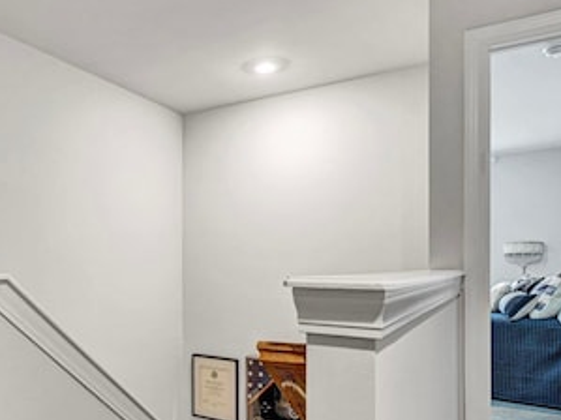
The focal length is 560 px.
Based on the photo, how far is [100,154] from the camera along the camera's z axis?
3500mm

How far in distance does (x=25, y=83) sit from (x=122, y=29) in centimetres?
62

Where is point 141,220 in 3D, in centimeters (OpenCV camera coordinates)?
(-100, 7, 388)

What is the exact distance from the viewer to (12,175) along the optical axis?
279cm

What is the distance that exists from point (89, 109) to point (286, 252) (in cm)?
165

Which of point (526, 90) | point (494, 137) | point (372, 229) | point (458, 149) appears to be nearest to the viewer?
point (458, 149)

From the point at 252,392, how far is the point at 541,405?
8.05 feet

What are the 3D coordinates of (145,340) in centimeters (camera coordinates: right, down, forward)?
(-97, 94, 384)

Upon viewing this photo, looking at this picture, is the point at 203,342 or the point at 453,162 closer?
the point at 453,162

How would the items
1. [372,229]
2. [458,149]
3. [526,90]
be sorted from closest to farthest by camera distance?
[458,149] → [372,229] → [526,90]

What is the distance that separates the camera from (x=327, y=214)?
389 centimetres

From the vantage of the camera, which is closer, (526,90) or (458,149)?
(458,149)

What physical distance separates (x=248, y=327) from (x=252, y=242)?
0.62m

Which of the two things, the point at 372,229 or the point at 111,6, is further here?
the point at 372,229

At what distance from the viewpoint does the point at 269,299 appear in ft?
13.1

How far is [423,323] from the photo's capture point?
1.54 meters

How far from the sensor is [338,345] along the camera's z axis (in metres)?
1.05

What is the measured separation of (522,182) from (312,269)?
471cm

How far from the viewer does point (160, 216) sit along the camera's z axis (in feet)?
13.4

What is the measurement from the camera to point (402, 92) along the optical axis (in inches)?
148

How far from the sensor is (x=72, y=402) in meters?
1.60

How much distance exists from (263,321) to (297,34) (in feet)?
6.33

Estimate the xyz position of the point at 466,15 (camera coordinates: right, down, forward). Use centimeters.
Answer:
(74, -80, 265)
